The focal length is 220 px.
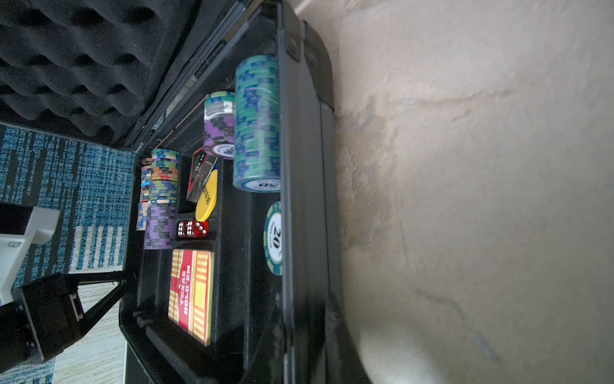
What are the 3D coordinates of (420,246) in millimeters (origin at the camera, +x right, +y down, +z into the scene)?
(54, 24, 99)

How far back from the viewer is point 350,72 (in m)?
0.132

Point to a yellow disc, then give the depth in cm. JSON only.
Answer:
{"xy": [207, 196], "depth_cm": 21.3}

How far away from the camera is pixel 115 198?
0.419 m

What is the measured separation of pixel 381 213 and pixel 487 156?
1.92 inches

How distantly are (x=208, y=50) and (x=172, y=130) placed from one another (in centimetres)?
11.9

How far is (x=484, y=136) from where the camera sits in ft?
0.287

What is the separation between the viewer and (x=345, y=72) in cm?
13.4

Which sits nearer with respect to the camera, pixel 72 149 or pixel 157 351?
pixel 157 351

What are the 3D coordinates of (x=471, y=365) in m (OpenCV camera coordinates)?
(0.065, 0.063, 0.083)

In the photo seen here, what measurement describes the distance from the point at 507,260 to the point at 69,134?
1.413 feet

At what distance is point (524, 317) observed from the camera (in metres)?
0.075

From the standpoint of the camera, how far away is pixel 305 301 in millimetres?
87

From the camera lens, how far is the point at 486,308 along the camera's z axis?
8.2 cm

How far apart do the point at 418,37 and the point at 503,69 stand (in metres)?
0.041

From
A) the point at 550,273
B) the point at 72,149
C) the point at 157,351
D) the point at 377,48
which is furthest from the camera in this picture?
the point at 72,149

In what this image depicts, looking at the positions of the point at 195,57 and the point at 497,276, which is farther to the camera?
the point at 195,57

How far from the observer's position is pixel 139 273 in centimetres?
28.2
